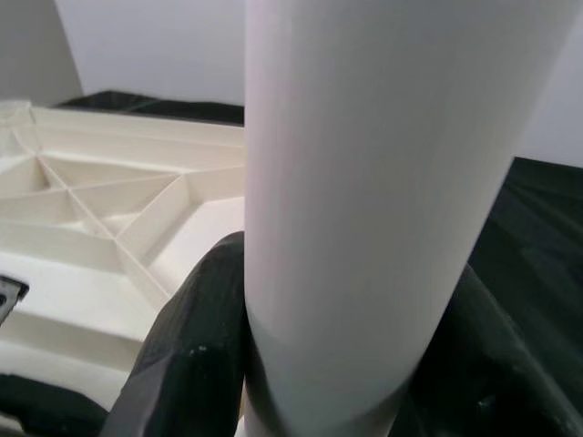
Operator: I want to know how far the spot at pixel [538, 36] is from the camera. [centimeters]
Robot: 4.4 cm
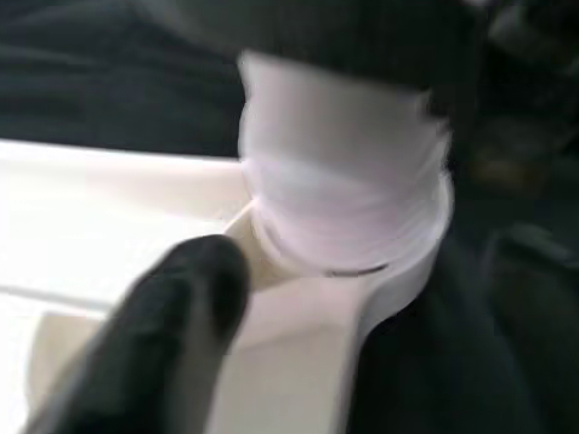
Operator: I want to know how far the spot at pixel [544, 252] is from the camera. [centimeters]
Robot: 8.1 cm
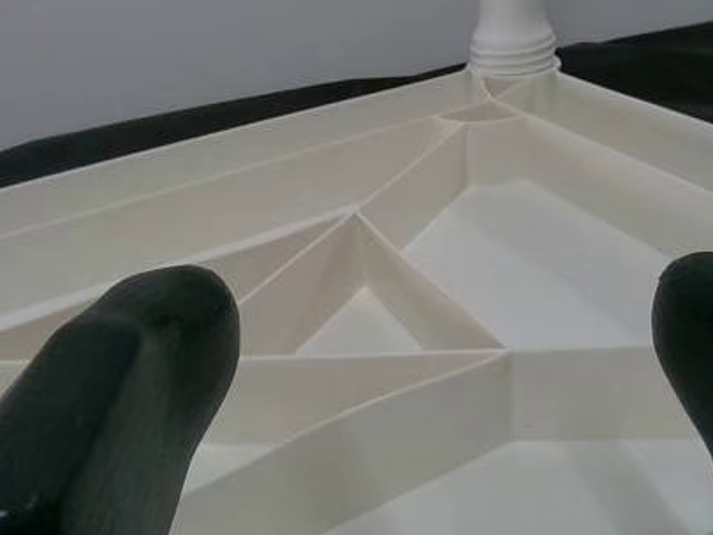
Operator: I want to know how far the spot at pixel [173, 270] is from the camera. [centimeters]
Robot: 9.8 cm
